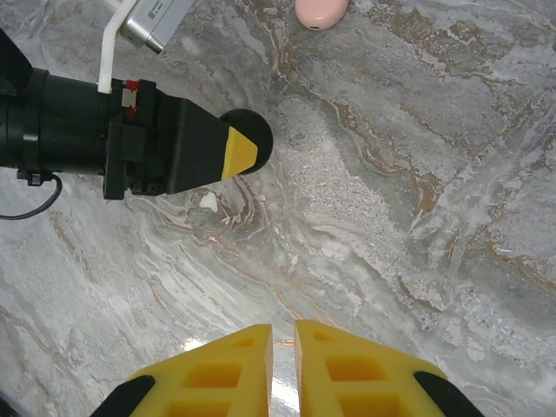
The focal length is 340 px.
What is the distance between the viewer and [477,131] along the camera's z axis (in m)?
0.264

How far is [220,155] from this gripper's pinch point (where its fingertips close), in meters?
0.150

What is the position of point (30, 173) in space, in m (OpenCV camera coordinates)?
(-0.142, -0.020, 0.193)

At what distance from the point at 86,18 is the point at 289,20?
0.289 metres

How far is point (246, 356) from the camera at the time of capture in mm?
70

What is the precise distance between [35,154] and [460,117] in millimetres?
293

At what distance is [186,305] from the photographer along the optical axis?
1.088 ft

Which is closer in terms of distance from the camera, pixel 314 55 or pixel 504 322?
pixel 504 322

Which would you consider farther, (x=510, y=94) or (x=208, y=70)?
(x=208, y=70)

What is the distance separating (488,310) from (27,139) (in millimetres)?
313

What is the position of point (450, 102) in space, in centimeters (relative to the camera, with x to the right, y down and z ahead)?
(13.9, -8.6, 27.3)

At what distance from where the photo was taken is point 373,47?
11.87 inches

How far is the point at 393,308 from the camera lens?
268 millimetres

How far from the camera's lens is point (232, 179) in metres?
0.333

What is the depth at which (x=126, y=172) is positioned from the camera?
7.42 inches

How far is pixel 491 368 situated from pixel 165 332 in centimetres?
28.2

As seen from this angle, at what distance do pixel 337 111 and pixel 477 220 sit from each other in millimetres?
146

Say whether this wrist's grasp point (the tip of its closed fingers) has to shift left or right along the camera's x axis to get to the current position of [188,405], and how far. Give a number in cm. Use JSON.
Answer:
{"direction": "left", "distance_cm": 1.7}

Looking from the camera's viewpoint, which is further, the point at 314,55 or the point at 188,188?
the point at 314,55

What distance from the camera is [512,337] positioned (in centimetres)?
23.8

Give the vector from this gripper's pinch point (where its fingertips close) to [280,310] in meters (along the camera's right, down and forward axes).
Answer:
(0.000, 0.054, 0.206)

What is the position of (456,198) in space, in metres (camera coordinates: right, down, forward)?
(0.138, -0.008, 0.263)

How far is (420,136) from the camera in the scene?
0.278m

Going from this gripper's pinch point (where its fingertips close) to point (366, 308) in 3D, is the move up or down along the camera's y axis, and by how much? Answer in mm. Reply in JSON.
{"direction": "down", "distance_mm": 46}

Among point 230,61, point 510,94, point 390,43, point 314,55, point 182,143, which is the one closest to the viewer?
point 182,143

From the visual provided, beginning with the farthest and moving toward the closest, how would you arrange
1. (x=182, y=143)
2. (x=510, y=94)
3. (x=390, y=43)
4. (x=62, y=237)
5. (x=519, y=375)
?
(x=62, y=237)
(x=390, y=43)
(x=510, y=94)
(x=519, y=375)
(x=182, y=143)

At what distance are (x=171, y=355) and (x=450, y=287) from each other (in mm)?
261
